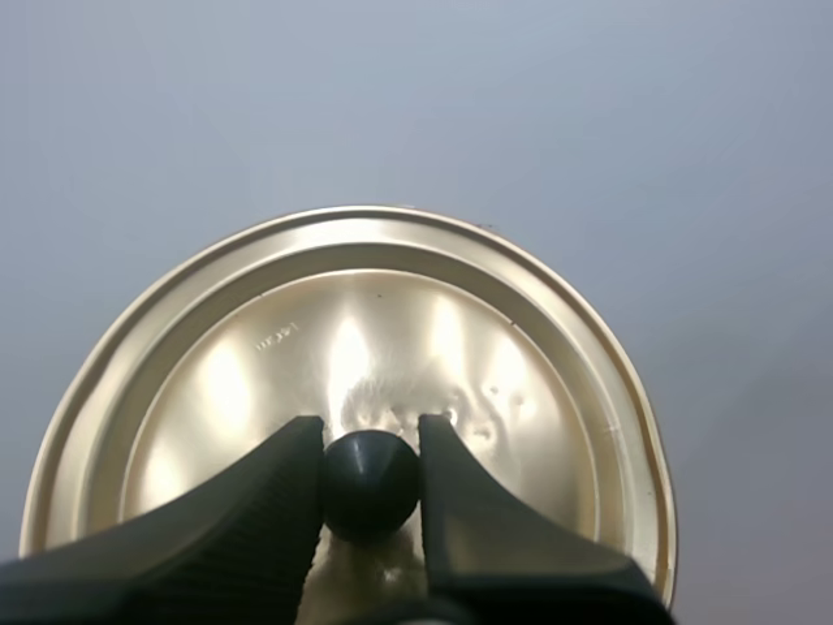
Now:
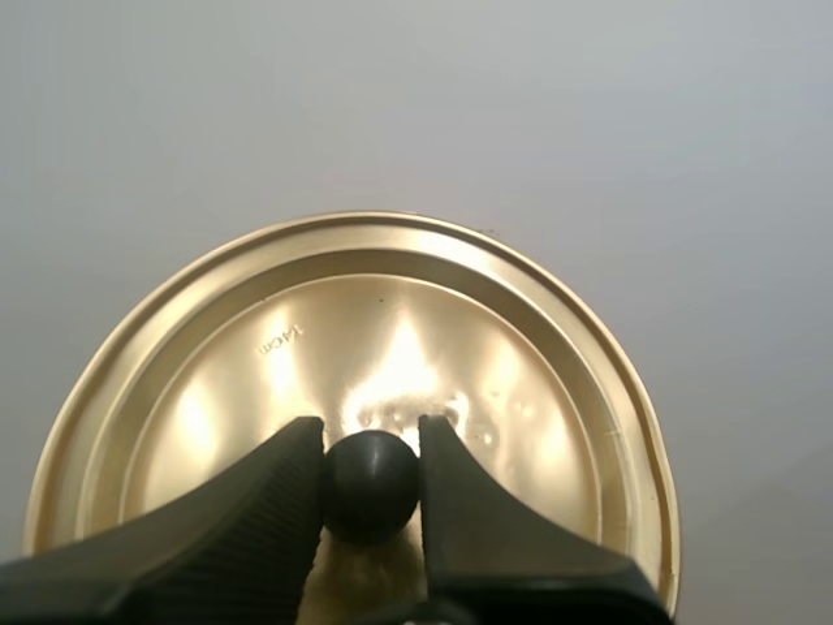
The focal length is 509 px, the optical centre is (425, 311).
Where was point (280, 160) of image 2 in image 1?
[124, 150]
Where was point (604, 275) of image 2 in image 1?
[550, 170]
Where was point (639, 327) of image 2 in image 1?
[608, 218]
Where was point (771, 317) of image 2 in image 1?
[752, 161]
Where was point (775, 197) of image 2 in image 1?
[720, 17]
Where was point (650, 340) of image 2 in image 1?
[624, 230]
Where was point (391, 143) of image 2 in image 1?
[250, 89]
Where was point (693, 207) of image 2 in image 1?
[629, 59]
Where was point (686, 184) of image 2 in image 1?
[613, 33]
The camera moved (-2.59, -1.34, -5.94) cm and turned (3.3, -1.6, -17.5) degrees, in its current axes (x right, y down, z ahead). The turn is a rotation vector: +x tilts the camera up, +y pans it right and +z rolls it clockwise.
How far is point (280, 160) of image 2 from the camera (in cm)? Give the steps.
In image 1: (124, 150)
Lens distortion: small
Corrected for the turn = (124, 150) rotated by (-3.3, 1.6, 17.5) degrees = (204, 106)
Parallax in x = 204 − 280 = -76 px
Pixels from centre = 204 − 425 = -221 px
Depth = (focal length × move right − pixels from centre × move ahead) ÷ parallax = (509 × (-2.59) − (-221) × (-5.94)) ÷ (-76) = (-1318.31 − 1312.74) ÷ (-76) = -2631.05 ÷ (-76) = 34.6 cm
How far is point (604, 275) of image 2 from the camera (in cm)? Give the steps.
In image 1: (550, 170)
Lens distortion: small
Corrected for the turn = (550, 170) rotated by (-3.3, 1.6, 17.5) degrees = (596, 245)
Parallax in y = 245 − 275 = -30 px
Pixels from centre = 245 − 311 = -66 px
Depth = (focal length × move down − pixels from centre × move ahead) ÷ parallax = (509 × (-1.34) − (-66) × (-5.94)) ÷ (-30) = (-682.06 − 392.04) ÷ (-30) = -1074.1 ÷ (-30) = 35.8 cm
